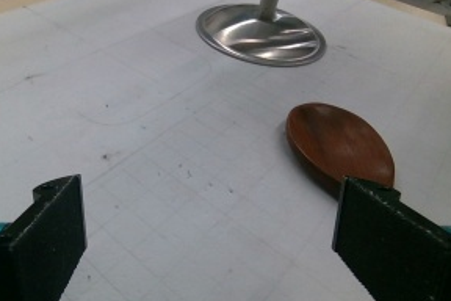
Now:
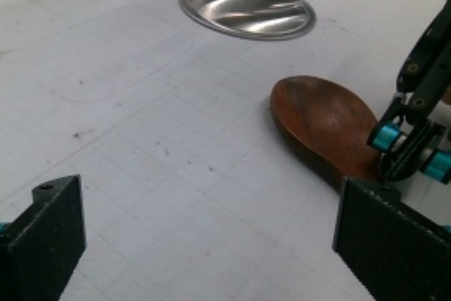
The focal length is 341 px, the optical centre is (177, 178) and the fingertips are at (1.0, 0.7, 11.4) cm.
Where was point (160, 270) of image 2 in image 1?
[187, 286]
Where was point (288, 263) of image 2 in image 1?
[305, 281]
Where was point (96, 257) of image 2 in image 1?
[127, 273]
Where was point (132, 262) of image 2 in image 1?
[161, 278]
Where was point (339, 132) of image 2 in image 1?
[352, 157]
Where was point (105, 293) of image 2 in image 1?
out of view
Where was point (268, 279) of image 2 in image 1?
[287, 297]
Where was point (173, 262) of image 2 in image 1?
[198, 279]
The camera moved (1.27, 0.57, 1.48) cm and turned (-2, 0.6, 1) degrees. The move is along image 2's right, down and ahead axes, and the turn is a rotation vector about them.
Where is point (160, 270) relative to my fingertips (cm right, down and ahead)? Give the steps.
Match in image 1: (187, 286)
Lens distortion: small
Corrected for the turn = (187, 286) rotated by (2, -0.6, -1) degrees = (185, 273)
Shift in x = 185 − 160 = 25 px
Pixels from centre = 185 − 177 = 8 px
Depth = (focal length × move right − pixels from centre × move ahead) ÷ shift = (341 × 1.27 − 8 × 1.48) ÷ 25 = (433.07 − 11.84) ÷ 25 = 421.23 ÷ 25 = 16.8 cm
Right of the camera = (x − centre x) × depth ÷ focal length = (160 − 177) × 16.8 ÷ 341 = -0.8 cm
Down from the camera = (y − centre y) × depth ÷ focal length = (270 − 178) × 16.8 ÷ 341 = 4.5 cm
Offset = (right, down, depth) − fingertips = (-0.8, 4.5, 16.8) − (1.0, 0.7, 11.4) = (-1.8, 3.8, 5.4) cm
If I closed now, would that point be between the fingertips? no
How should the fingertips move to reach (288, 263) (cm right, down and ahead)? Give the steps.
Match in image 1: (305, 281)
Lens distortion: small, but there's too little parallax to triangulate reliably
Depth ≈ 17.5 cm
Right of the camera = (x − centre x) × depth ÷ focal length = (288 − 177) × 17.5 ÷ 341 = 5.7 cm
Down from the camera = (y − centre y) × depth ÷ focal length = (263 − 178) × 17.5 ÷ 341 = 4.4 cm
Offset = (right, down, depth) − fingertips = (5.7, 4.4, 17.5) − (1.0, 0.7, 11.4) = (4.7, 3.7, 6.1) cm
If I closed now, would that point be between the fingertips? no
